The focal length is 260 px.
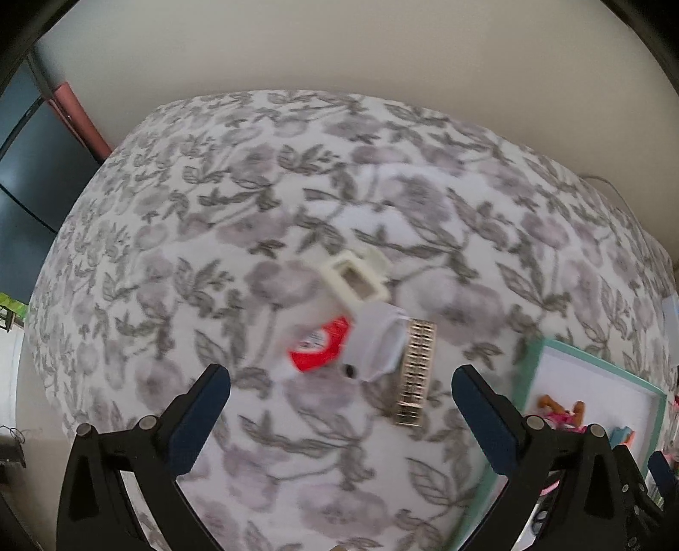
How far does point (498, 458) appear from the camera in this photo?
60 millimetres

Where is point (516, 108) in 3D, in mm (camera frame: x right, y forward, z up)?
(259, 262, 253)

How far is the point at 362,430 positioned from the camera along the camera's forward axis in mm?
176

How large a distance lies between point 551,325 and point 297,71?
0.520 meters

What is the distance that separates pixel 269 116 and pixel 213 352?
345 millimetres

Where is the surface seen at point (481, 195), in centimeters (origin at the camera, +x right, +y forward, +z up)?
(15.5, 24.9, 8.9)

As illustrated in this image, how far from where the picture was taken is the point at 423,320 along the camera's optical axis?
19.2cm

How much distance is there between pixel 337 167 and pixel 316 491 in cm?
31.9

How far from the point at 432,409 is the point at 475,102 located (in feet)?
1.331

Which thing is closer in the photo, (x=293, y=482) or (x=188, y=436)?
(x=188, y=436)

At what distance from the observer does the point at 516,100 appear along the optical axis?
0.832ft

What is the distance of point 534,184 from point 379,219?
0.730 ft

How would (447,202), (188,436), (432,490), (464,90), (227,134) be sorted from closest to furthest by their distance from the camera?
(188,436) < (432,490) < (447,202) < (464,90) < (227,134)

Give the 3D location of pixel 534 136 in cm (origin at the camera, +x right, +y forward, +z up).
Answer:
(30.0, 28.0, 22.2)

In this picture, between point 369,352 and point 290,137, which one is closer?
point 369,352

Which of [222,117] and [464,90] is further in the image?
[222,117]

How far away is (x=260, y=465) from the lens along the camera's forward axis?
16.8cm

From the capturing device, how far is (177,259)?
0.248m

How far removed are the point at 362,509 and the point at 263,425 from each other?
109 millimetres

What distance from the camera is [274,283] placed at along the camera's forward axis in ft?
0.760

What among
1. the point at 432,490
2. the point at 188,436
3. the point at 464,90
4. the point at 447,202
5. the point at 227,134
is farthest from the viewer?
the point at 227,134

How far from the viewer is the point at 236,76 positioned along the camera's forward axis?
0.397 metres

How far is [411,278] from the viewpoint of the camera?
214mm
